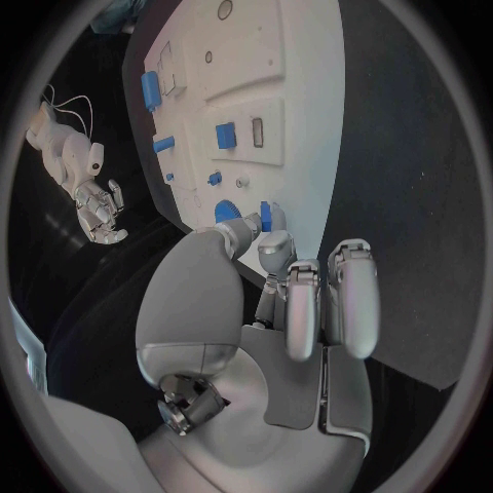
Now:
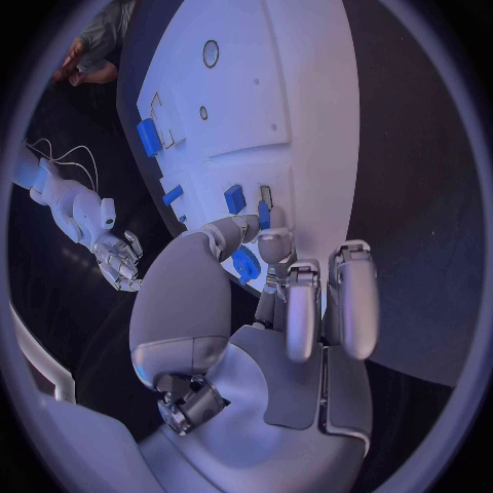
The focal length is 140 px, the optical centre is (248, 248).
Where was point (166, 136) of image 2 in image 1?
[169, 81]
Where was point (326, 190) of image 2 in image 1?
[317, 122]
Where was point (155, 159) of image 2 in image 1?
[151, 115]
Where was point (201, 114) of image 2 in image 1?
[206, 58]
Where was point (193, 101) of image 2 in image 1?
[201, 47]
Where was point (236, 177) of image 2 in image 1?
[230, 114]
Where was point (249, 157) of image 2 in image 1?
[244, 95]
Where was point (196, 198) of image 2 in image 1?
[187, 150]
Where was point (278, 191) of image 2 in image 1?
[270, 123]
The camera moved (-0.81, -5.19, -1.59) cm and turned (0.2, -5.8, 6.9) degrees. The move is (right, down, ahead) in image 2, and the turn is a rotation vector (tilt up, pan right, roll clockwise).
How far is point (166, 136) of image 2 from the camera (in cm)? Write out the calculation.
Same point in image 1: (169, 81)
Lens distortion: too large to triangulate
Estimated depth ≈ 15.9 cm
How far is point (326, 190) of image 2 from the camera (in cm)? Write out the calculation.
Same point in image 1: (317, 122)
Lens distortion: too large to triangulate
Estimated depth ≈ 9.9 cm
